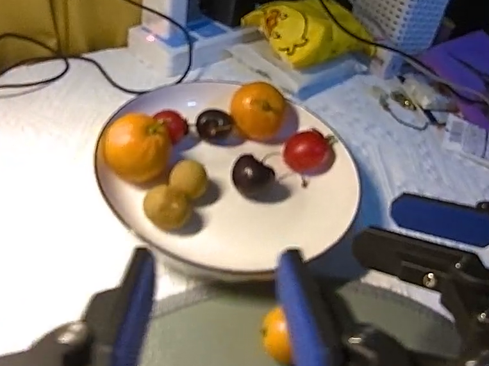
Question: As the camera sees it, how much left or right, up or down, and forward or back does the red tomato near (x=307, y=150) need to travel to get to the white plate near (x=236, y=236)? (Unit: centimetres)
Answer: left by 5 cm, then down by 5 cm, then back by 4 cm

Question: Is the red tomato near (x=307, y=150) under 2 cm wide? Yes or no?
Answer: no

